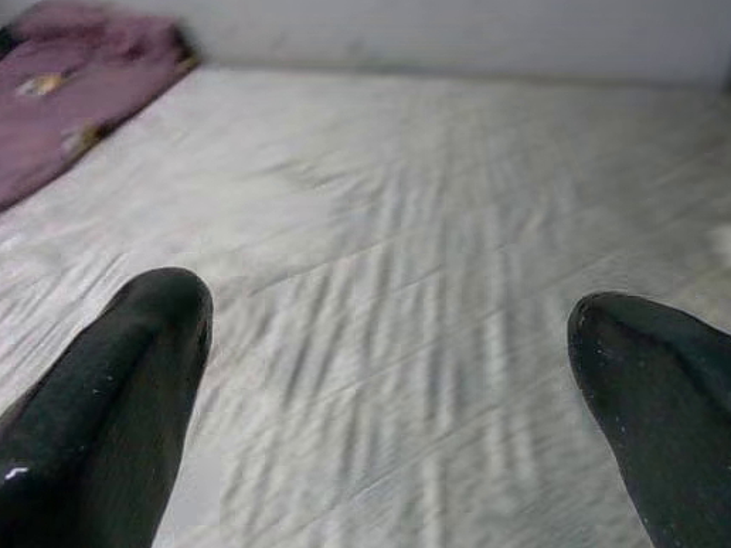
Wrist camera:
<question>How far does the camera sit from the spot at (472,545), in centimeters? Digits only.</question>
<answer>44</answer>
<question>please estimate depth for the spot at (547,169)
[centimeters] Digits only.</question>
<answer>98</answer>
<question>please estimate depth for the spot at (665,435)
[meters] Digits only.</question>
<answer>0.08</answer>
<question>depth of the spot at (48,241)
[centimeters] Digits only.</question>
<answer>80</answer>
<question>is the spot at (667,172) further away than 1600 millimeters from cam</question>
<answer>No.</answer>
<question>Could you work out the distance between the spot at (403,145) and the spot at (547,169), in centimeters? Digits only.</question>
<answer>26</answer>
